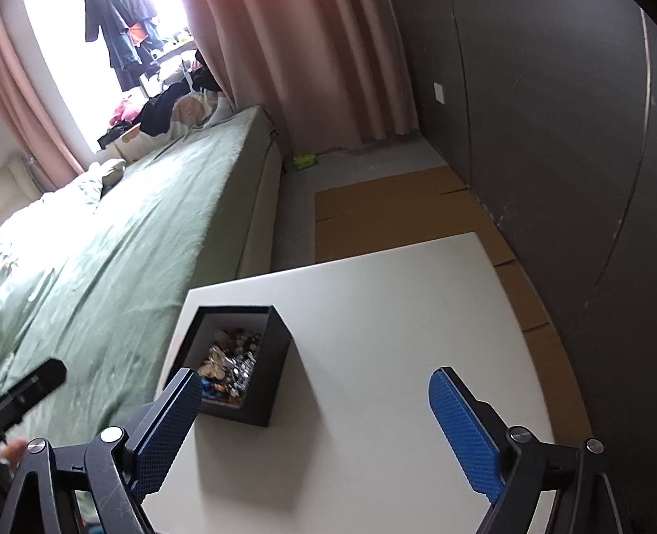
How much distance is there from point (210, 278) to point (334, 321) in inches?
13.46

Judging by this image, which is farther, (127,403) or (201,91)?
(201,91)

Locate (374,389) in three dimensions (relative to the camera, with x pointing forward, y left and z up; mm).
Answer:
(272, -45, -117)

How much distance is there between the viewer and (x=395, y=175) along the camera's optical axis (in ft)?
4.45

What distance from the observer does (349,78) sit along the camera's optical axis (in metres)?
1.32

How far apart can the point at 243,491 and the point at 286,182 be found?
1552mm

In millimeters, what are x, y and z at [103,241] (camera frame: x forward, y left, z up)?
(791, 729, 98)

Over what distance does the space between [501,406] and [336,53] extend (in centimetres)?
154.2

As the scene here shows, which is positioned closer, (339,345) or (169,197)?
(339,345)

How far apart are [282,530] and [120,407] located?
11.32 inches

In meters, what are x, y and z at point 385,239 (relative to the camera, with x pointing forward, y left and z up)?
(1.071, -0.203, 0.099)

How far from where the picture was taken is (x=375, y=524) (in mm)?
178

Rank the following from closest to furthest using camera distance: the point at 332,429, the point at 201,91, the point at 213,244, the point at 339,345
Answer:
the point at 332,429
the point at 339,345
the point at 213,244
the point at 201,91

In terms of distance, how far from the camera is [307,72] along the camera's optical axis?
1.29 metres

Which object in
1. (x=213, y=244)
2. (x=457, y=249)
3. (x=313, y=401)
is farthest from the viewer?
(x=213, y=244)

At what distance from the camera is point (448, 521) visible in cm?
16.2

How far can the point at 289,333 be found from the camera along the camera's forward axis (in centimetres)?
33.5

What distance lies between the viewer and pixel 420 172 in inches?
52.19

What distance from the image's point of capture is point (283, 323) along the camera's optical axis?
0.32 m

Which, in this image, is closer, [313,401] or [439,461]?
[439,461]

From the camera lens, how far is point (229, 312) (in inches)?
13.04

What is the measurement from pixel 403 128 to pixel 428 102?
25.9 centimetres

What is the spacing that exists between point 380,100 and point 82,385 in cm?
166.6
